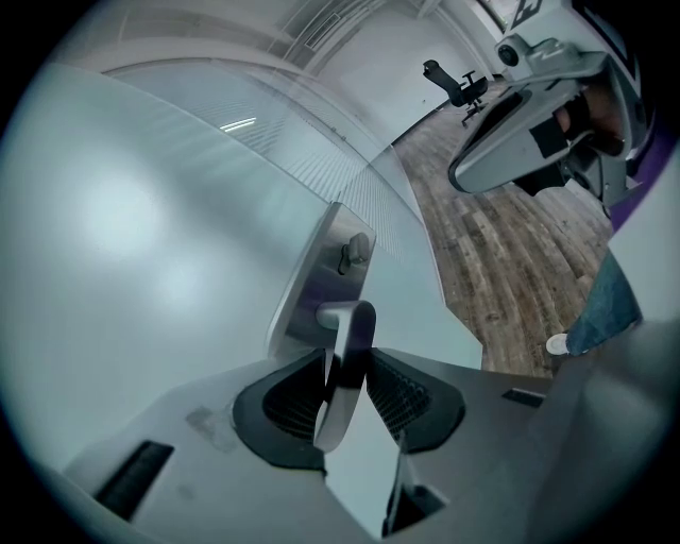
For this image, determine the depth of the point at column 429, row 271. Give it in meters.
The depth is 1.018 meters.
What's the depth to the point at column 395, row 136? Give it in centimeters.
The camera is 304.5 centimeters from the point at column 395, row 136.
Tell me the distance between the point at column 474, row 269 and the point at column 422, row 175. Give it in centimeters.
Estimated: 164.0 centimeters.
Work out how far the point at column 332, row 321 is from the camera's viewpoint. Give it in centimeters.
The camera is 12.6 centimeters from the point at column 332, row 321.
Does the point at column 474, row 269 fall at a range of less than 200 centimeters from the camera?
Yep.
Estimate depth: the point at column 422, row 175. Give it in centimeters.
188.4 centimeters.
